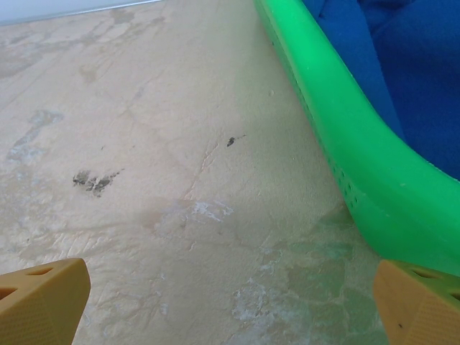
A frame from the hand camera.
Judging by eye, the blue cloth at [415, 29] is 14.8 cm from the camera.
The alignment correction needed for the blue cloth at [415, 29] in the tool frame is 9.7 cm to the right and 7.3 cm up.
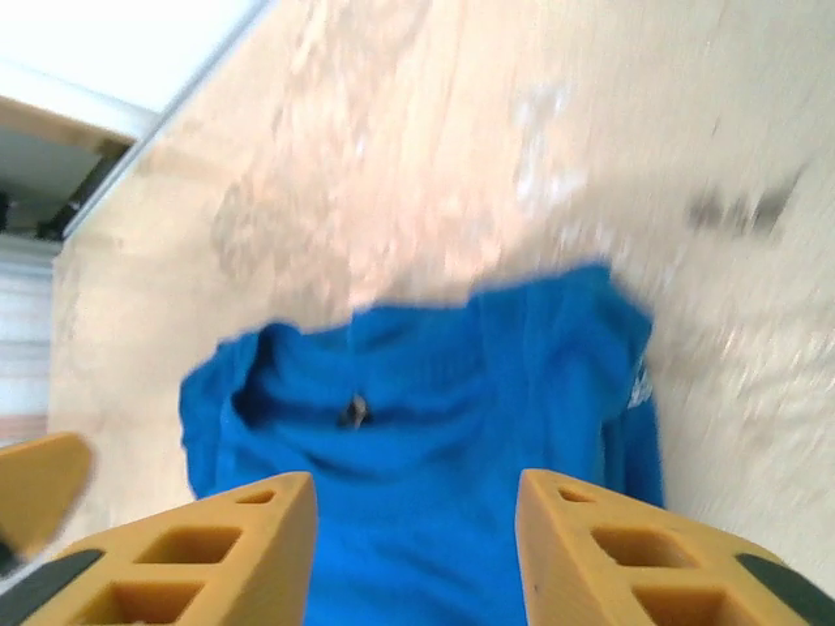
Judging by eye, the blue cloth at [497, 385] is 16.3 cm from the camera.
